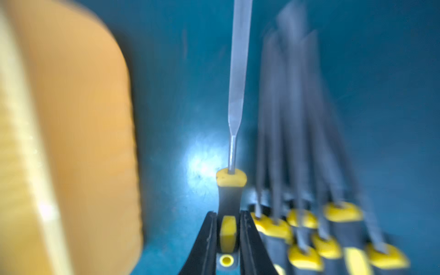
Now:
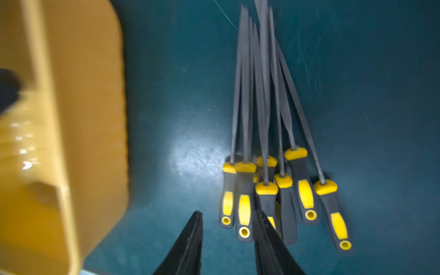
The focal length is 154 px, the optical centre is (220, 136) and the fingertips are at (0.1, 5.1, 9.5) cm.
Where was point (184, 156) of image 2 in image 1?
[201, 202]
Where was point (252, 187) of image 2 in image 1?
[284, 252]
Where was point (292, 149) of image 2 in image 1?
[336, 205]
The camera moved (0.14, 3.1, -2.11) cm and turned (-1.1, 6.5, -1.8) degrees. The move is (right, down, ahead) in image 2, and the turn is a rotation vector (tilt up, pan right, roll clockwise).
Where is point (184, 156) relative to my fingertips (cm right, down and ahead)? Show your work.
Match in image 1: (201, 202)
Lens distortion: small
Without the rotation = (201, 202) rotated by (1.1, -6.5, 1.8) degrees = (181, 199)
Shift in y = 199 - 156 = 43 px
Pixels from centre = 199 - 136 = 63 px
Depth = (focal length * move down - pixels from centre * move ahead) / shift = (154 * 3.1 - 63 * (-2.11)) / 43 = (477.4 - (-132.93)) / 43 = 610.33 / 43 = 14.2 cm
Right of the camera = (x - centre x) * depth / focal length = (184 - 220) * 14.2 / 154 = -3.3 cm
Down from the camera = (y - centre y) * depth / focal length = (156 - 136) * 14.2 / 154 = 1.8 cm
From the fingertips = (right, down, depth) - fingertips = (-3.3, 1.8, 14.2) - (0.1, 5.1, 9.5) = (-3.4, -3.3, 4.7) cm
Between the fingers? no
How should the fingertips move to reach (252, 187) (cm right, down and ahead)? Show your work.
Match in image 1: (284, 252)
Lens distortion: small
Without the rotation = (284, 252) rotated by (1.1, -6.5, 1.8) degrees = (260, 245)
Shift in y = 245 - 187 = 58 px
Pixels from centre = 245 - 136 = 109 px
Depth = (focal length * move down - pixels from centre * move ahead) / shift = (154 * 3.1 - 109 * (-2.11)) / 58 = (477.4 - (-229.99)) / 58 = 707.39 / 58 = 12.2 cm
Right of the camera: about 2.5 cm
Down from the camera: about 3.7 cm
From the fingertips = (right, down, depth) - fingertips = (2.5, 3.7, 12.2) - (0.1, 5.1, 9.5) = (2.4, -1.4, 2.7) cm
Between the fingers? no
